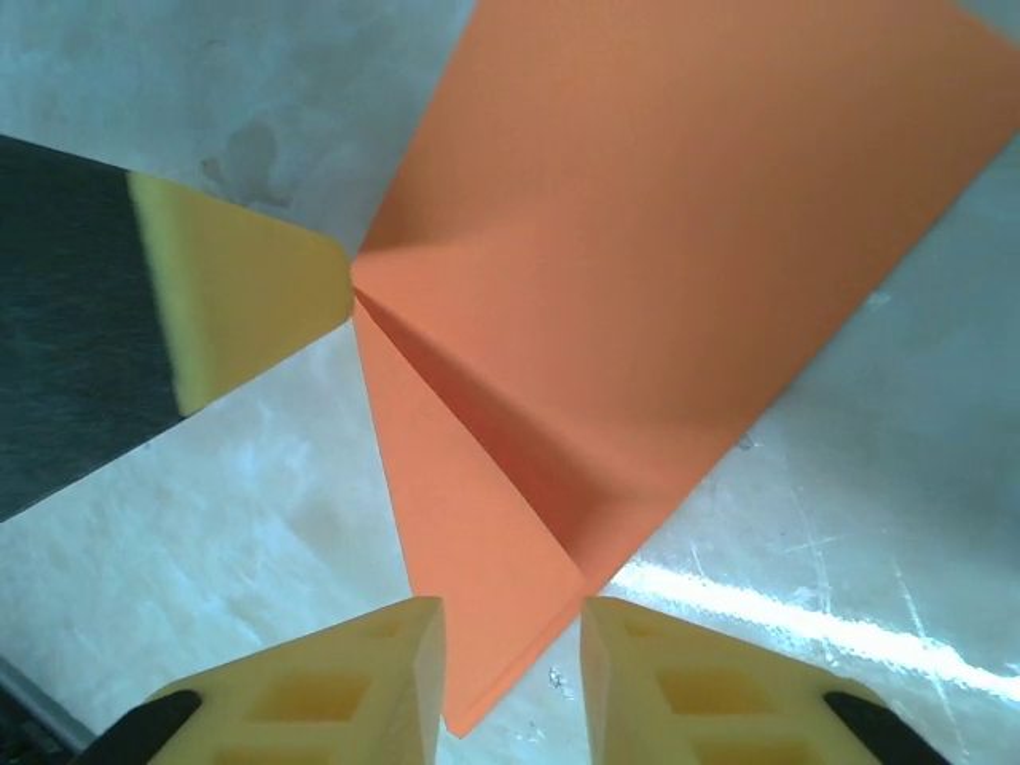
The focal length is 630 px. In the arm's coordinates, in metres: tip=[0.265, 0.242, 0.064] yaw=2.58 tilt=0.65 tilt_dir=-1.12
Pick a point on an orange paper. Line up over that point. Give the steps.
Orange paper: at (649, 198)
Going straight down, the gripper lands at: (645, 524)
Offset right in the picture ≈ 0.000 m
Offset up in the picture ≈ 0.070 m
Picture right, in the arm's axes = (cos(yaw), sin(yaw)) = (cos(2.58), sin(2.58)) = (-0.846, 0.533)
Picture up, in the arm's axes = (-sin(yaw), cos(yaw)) = (-0.533, -0.846)
Move = offset right × picture right + offset up × picture up = 0.000 × (-0.846, 0.533) + 0.070 × (-0.533, -0.846) = (-0.037, -0.059) m
Target = tip + move = (0.265, 0.242) + (-0.037, -0.059) = (0.228, 0.183) m
Distance to move = √((-0.037)² + (-0.059)²) = 0.070 m
Already lined up (within 0.02 m)? 0.070 ≥ 0.02, so no
